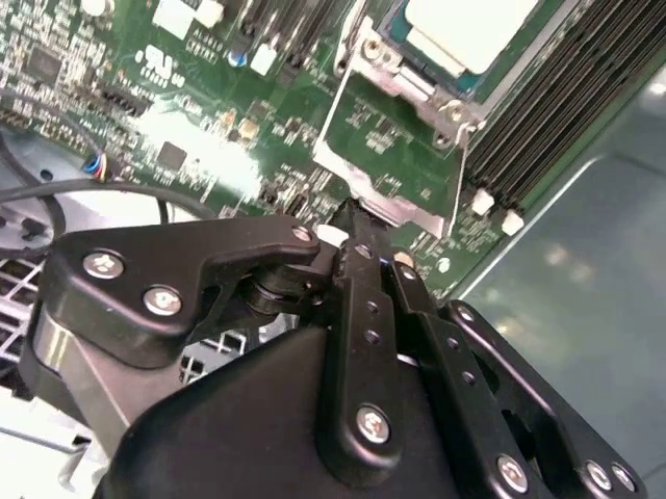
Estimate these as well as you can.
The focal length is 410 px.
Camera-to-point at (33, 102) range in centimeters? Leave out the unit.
17.2
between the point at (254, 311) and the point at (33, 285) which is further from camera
point at (33, 285)
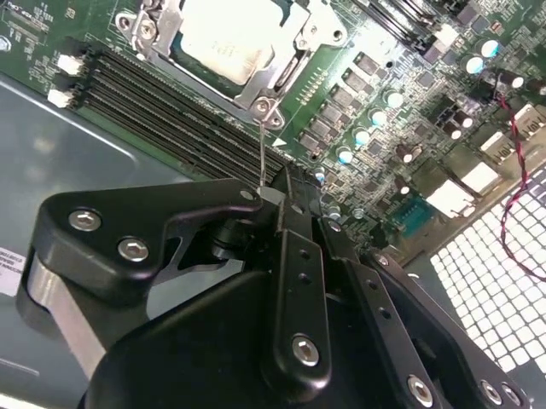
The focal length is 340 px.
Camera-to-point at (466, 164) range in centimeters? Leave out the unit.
18.5
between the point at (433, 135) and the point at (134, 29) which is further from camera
point at (433, 135)
